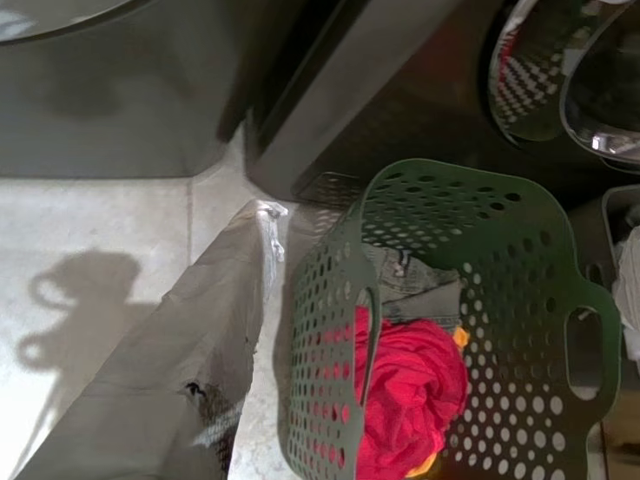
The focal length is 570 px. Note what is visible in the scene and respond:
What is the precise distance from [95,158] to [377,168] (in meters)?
0.32

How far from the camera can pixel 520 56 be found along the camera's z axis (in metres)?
0.43

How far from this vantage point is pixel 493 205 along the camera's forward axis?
669 millimetres

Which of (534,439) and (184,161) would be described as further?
(184,161)

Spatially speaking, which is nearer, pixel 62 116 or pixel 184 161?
pixel 62 116

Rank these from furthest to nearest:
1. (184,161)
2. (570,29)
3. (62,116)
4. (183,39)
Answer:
(184,161)
(62,116)
(183,39)
(570,29)

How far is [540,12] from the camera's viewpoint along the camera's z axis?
0.38 m

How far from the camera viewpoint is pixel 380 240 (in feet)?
2.58

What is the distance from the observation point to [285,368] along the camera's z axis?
0.77 metres

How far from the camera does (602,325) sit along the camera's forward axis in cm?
55.0

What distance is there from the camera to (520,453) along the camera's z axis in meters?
0.63

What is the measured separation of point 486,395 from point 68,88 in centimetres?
57.3

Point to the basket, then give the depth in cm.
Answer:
(506,291), 70.1 cm

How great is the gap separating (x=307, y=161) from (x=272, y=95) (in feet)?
0.28

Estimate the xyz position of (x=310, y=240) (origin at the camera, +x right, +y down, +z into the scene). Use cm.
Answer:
(-1.1, 0.0, 83.5)

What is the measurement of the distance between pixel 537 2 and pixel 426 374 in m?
0.40

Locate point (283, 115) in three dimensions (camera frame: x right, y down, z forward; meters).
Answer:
(-0.038, -0.138, 0.645)

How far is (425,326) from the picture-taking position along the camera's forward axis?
674 mm
